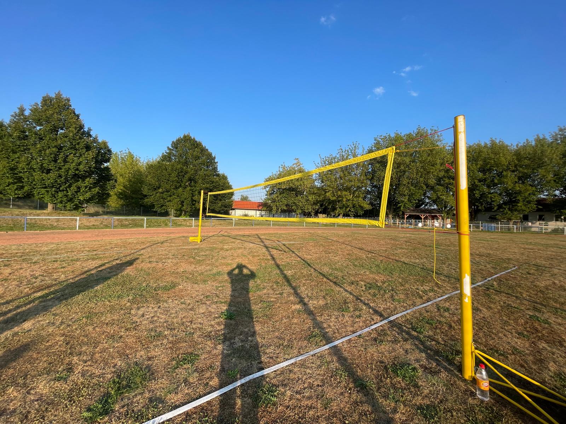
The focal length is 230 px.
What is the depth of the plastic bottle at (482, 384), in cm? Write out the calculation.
Edge pixels: (481, 363), (484, 400)
Actual size ≈ 37.4 cm
Size in pixels = √((484 − 481)² + (400 − 363)²) = 37 px
Depth = focal length × actual size ÷ size in pixels = 230 × 37.4 ÷ 37 = 232.5 cm
